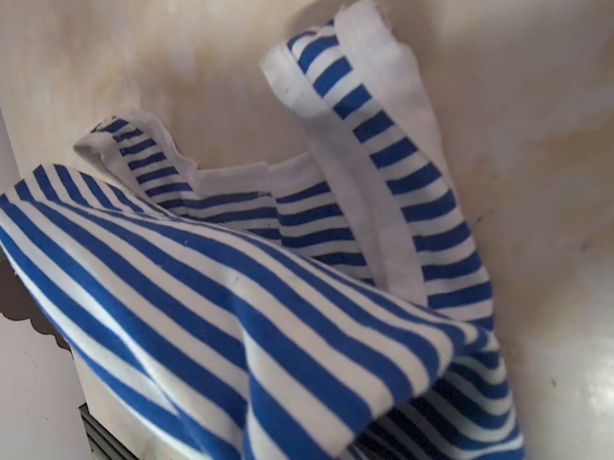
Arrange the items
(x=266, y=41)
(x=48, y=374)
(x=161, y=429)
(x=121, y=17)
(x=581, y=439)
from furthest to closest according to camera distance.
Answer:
(x=48, y=374) → (x=121, y=17) → (x=266, y=41) → (x=581, y=439) → (x=161, y=429)

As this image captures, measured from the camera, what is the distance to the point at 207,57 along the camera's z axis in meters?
0.20

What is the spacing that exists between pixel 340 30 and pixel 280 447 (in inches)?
4.32

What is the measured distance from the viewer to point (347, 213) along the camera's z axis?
0.508 ft

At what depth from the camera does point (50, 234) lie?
0.12 m

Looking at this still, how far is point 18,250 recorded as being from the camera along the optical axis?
0.401 feet

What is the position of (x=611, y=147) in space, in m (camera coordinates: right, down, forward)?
(0.068, -0.017, 0.106)

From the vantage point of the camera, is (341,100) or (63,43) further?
(63,43)

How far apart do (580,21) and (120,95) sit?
0.857 feet

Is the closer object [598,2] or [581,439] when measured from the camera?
[598,2]

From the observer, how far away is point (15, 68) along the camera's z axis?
462 mm

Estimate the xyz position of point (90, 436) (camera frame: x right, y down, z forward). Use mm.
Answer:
(-344, 305, 630)

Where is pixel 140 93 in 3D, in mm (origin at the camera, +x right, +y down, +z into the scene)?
(-104, -78, 260)

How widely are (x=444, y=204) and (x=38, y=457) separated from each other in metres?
0.75

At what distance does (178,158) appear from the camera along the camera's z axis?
233 millimetres

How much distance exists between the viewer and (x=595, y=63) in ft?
0.34

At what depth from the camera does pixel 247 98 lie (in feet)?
0.62

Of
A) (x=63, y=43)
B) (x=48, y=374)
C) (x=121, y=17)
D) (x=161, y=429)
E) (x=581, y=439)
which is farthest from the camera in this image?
(x=48, y=374)

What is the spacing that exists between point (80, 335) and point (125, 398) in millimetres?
20

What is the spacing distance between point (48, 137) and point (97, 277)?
1.298ft

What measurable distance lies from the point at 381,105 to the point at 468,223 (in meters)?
0.04

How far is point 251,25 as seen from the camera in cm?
17.9

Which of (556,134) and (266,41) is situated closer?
(556,134)
